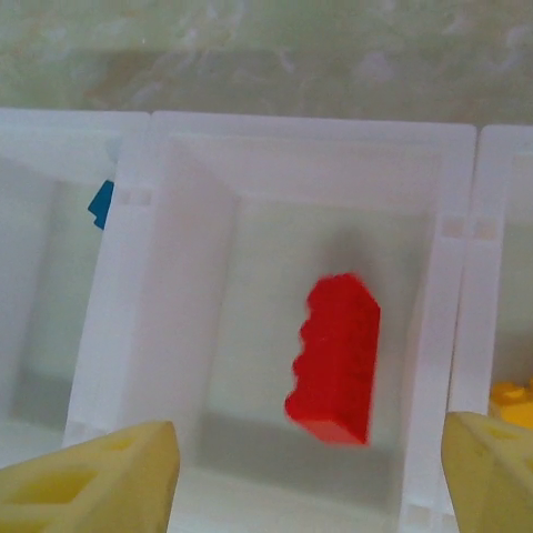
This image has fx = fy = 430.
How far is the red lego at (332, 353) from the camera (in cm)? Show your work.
Actual size ≈ 6.8 cm
Opposite edges: (324, 441), (341, 274)
Size in pixels = √((341 − 324)² + (441 − 274)²) = 168 px
Depth = focal length × actual size ÷ size in pixels = 430 × 6.8 ÷ 168 = 17.4 cm
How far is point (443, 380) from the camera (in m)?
0.132
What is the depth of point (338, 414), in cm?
15.5
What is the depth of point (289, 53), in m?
0.248
